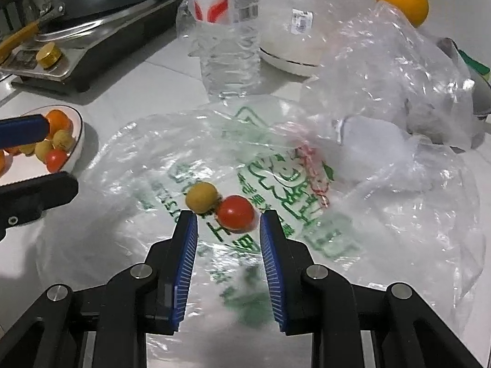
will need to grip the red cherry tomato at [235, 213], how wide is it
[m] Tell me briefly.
Close to 0.029 m.
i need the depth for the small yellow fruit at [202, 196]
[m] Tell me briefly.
Somewhere near 0.221 m.
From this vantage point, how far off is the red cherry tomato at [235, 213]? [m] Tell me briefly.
Depth: 0.206 m.
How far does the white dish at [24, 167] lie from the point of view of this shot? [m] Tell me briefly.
0.276 m, roughly.
